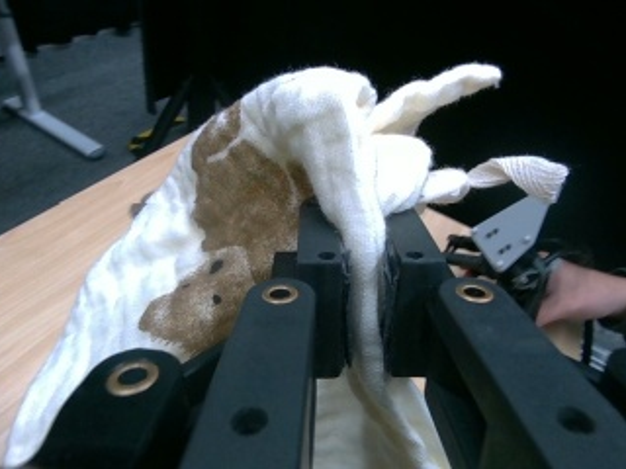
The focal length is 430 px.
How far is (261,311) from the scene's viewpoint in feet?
0.232

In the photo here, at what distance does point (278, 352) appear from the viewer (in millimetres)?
62

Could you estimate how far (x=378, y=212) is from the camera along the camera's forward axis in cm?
9.5

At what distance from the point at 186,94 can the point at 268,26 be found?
0.335 metres

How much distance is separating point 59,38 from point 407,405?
224.0 centimetres

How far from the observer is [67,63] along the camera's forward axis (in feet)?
6.919

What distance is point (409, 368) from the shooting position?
0.087 metres

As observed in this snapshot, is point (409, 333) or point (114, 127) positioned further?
point (114, 127)

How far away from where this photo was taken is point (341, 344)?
0.088 m

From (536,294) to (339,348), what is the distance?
1.197ft

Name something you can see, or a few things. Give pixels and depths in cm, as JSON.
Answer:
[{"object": "fabric", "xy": [339, 147], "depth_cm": 9.4}]

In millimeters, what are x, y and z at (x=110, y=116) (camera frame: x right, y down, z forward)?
(-870, -509, 1837)

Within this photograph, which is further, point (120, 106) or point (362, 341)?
point (120, 106)

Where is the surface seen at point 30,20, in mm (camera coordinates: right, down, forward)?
(-1136, -861, 1719)

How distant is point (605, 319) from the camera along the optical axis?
0.429 m

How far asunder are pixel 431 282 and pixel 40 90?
2281mm

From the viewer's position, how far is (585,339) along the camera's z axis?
48.2 centimetres

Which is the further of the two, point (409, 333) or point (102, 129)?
point (102, 129)
